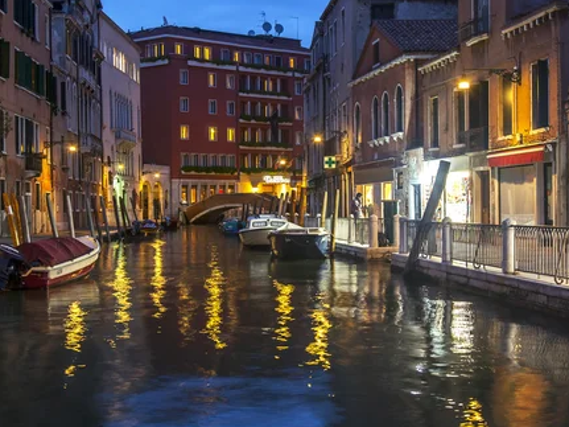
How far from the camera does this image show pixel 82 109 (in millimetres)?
56372

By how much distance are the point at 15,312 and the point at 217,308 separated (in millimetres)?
3208

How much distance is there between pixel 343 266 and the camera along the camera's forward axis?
27.6 m

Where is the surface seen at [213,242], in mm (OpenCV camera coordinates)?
(-3150, 1283, 46083)

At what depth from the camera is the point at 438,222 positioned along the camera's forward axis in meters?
22.6

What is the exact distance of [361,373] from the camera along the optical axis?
1034 centimetres

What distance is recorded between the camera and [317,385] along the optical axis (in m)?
9.66

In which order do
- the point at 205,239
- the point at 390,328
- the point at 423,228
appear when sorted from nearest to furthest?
1. the point at 390,328
2. the point at 423,228
3. the point at 205,239

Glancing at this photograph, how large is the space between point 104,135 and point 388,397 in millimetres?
56489

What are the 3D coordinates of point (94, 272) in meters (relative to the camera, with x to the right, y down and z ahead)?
(-4.68, 1.46, 25.71)

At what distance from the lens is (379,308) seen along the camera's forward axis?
1665cm

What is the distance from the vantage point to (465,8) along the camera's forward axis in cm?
3128

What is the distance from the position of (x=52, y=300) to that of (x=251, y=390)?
9906 millimetres

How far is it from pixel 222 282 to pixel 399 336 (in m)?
9.91

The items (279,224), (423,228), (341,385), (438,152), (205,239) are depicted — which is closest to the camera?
(341,385)

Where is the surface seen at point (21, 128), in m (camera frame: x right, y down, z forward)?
(-10.49, -3.37, 41.64)

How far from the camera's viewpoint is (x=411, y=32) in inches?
1488

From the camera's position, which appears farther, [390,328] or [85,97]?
[85,97]

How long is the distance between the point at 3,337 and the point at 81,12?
4404 cm

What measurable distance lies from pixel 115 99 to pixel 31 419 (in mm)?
61153

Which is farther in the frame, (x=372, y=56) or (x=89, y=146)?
(x=89, y=146)

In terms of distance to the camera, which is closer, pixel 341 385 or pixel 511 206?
pixel 341 385

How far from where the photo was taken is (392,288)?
2029 cm
